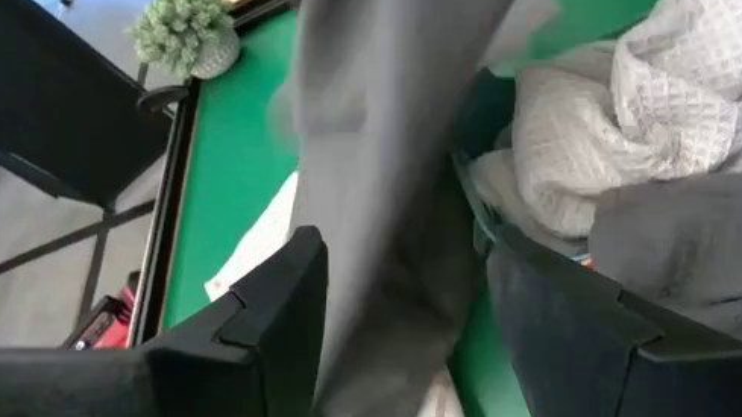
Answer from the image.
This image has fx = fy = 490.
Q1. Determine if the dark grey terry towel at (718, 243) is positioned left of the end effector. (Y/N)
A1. N

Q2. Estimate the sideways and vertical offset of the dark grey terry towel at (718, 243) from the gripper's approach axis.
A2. right by 15.9cm and down by 5.7cm

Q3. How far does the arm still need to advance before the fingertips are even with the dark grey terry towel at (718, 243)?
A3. 10.8cm

